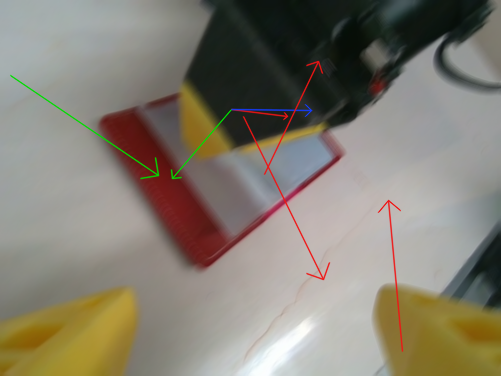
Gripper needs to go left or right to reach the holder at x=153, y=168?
Compared with the jaws, the holder at x=153, y=168 is off to the left.
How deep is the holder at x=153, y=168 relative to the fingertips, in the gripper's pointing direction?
Along the tool axis, the holder at x=153, y=168 sits beyond the tool tip by 102 millimetres.
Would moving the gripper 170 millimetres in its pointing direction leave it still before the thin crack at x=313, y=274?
No
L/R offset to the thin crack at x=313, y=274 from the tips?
The off-center distance of the thin crack at x=313, y=274 from the gripper centerline is 41 millimetres to the right.
